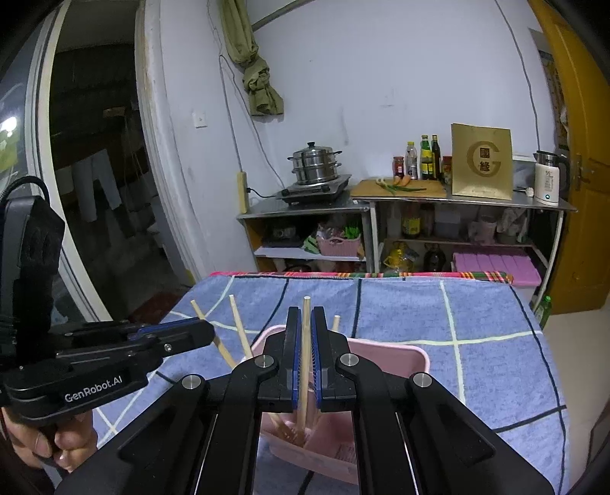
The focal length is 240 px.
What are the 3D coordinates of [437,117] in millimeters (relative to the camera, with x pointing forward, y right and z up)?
(1007, 768, 791)

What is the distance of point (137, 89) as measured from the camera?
78.7cm

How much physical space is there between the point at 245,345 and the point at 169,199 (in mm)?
1103

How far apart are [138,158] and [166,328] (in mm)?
3140

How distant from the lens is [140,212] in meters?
2.67

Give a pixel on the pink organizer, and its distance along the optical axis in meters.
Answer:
(415, 355), 0.157 meters

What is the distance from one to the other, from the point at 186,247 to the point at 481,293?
1253 millimetres

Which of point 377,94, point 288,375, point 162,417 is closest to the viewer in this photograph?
point 162,417

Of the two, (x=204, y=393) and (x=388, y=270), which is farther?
(x=388, y=270)

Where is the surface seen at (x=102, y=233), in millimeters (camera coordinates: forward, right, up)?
(2269, -2676, 300)

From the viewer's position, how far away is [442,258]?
127.4 cm

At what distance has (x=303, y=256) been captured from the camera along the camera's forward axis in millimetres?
1298

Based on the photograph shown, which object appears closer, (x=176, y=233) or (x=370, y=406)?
(x=370, y=406)

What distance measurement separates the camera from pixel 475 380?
0.707ft

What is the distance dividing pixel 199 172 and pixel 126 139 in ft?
7.27

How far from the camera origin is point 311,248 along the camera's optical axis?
1.27m

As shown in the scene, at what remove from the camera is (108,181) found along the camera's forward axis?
1755 millimetres

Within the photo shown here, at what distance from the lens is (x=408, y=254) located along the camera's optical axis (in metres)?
1.37
